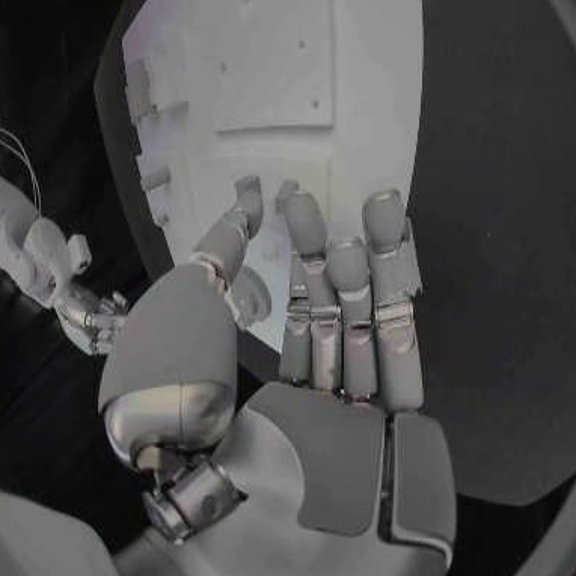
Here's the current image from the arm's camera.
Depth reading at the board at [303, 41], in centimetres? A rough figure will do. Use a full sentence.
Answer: The estimated depth of the board at [303, 41] from the camera is 8 cm.
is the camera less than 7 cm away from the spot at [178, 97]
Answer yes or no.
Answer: no
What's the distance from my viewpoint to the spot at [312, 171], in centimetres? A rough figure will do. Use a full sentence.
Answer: Relative to the camera, the spot at [312, 171] sits at a depth of 12 cm.
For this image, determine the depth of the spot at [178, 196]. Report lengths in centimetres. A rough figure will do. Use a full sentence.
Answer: The photo places the spot at [178, 196] at a depth of 24 cm.
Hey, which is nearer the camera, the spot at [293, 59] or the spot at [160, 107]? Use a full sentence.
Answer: Depth-wise, of the spot at [293, 59] and the spot at [160, 107], the nearer is the spot at [293, 59].
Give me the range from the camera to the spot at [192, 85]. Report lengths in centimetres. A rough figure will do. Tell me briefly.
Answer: The spot at [192, 85] is at a depth of 14 cm.
